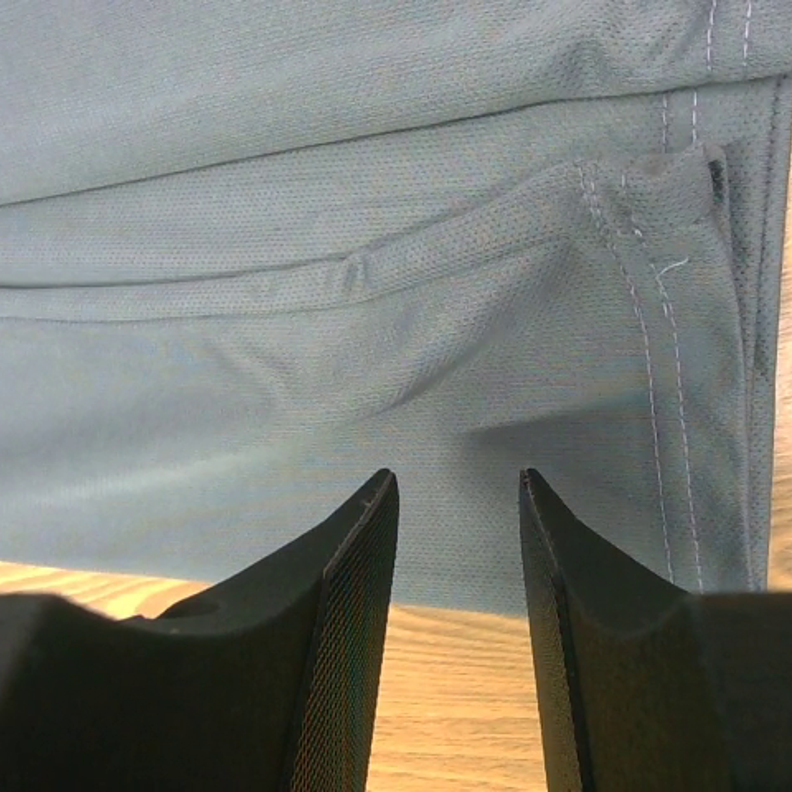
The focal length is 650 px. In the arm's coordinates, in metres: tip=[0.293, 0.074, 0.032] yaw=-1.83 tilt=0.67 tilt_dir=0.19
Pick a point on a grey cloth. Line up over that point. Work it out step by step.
Grey cloth: at (281, 251)
Spot straight below the gripper: (484, 453)
Gap right in the picture ≈ -0.055 m
Gap up in the picture ≈ 0.052 m
Picture right, in the arm's axes = (cos(yaw), sin(yaw)) = (cos(-1.83), sin(-1.83)) = (-0.256, -0.967)
Picture up, in the arm's axes = (-sin(yaw), cos(yaw)) = (0.967, -0.256)
Move = gap right × picture right + gap up × picture up = -0.055 × (-0.256, -0.967) + 0.052 × (0.967, -0.256) = (0.064, 0.040) m
Goal = tip + move = (0.293, 0.074) + (0.064, 0.040) = (0.357, 0.114) m
Length of the move = √(0.064² + 0.040²) = 0.075 m
Already lined up (within 0.02 m)? 0.075 ≥ 0.02, so no
